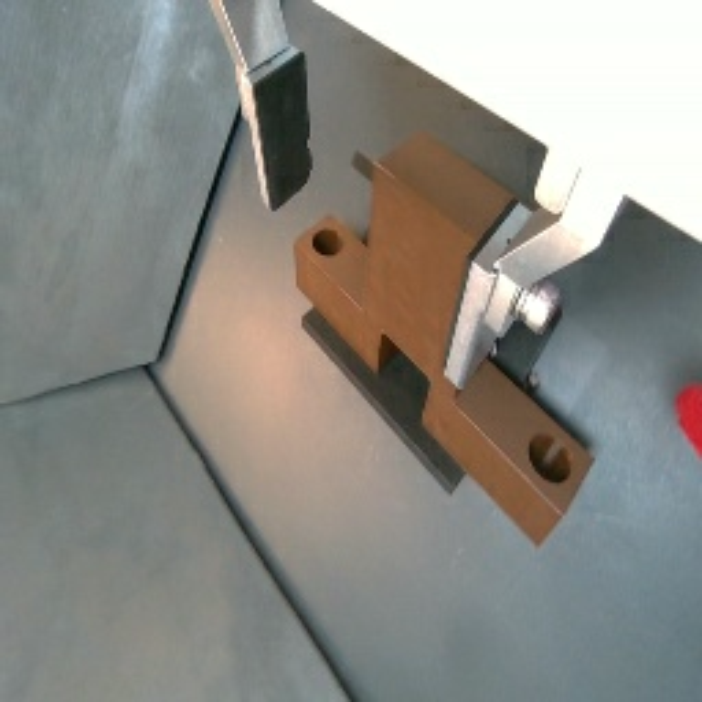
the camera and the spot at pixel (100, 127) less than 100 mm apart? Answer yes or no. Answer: no
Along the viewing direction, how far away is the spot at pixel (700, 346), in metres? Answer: 0.20 m
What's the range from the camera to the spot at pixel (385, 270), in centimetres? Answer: 21 cm
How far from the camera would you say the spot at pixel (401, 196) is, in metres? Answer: 0.18 m
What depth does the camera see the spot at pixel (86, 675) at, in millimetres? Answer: 301 mm
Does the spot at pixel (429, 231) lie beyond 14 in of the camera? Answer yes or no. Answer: no
